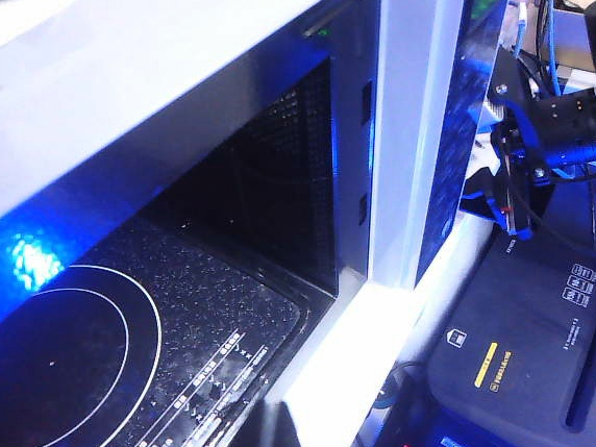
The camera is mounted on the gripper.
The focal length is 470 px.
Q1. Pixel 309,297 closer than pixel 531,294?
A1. yep

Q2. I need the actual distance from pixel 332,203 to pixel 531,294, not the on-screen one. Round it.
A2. 51 centimetres

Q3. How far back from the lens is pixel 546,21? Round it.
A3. 57 centimetres

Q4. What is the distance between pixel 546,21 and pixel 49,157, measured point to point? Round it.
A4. 63 centimetres

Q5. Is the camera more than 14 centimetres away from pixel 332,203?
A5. yep

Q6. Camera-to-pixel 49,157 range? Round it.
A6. 11 centimetres

